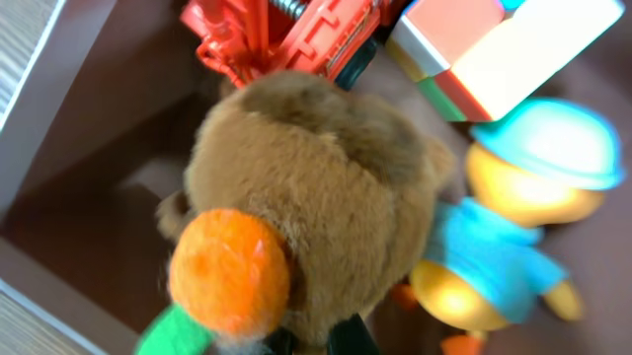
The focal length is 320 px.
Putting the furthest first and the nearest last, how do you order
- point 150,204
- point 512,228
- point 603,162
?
point 150,204 > point 512,228 > point 603,162

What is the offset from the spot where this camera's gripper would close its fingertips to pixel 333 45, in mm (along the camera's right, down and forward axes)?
(6, -75, 4)

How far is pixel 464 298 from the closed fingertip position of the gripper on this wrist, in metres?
0.067

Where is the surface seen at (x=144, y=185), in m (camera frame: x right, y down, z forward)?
(-0.094, 0.005, 0.178)

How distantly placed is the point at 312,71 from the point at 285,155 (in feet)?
0.129

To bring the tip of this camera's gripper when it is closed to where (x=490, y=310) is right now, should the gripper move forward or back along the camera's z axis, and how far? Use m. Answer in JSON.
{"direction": "forward", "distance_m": 0.027}

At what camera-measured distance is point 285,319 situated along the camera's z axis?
0.221 ft

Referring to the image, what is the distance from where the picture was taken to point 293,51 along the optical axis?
0.098 metres

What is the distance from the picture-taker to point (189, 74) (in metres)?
0.147

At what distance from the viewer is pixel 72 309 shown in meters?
0.100

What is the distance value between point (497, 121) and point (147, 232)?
15.9 cm

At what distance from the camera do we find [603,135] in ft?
0.361

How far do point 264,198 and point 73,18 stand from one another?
66 mm

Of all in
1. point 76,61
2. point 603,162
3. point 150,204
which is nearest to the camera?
point 76,61

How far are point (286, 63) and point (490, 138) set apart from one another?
83mm

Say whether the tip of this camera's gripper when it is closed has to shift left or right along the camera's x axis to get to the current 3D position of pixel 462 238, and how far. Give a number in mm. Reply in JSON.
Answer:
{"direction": "right", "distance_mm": 62}

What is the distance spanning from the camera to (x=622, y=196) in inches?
5.40

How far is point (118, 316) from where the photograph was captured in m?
0.108

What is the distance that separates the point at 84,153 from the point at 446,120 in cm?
16.0

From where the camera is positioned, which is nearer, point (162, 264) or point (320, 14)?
point (320, 14)

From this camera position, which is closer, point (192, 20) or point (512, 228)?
point (192, 20)

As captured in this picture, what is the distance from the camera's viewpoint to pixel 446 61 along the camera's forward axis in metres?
0.108

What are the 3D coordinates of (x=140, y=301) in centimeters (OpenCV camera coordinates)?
(-6.4, 4.7, 11.9)

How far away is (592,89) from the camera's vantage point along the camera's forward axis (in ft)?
0.494

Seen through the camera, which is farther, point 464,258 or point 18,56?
point 18,56

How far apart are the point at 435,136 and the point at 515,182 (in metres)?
0.048

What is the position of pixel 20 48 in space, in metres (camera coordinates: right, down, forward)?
(-0.159, -0.070, 0.173)
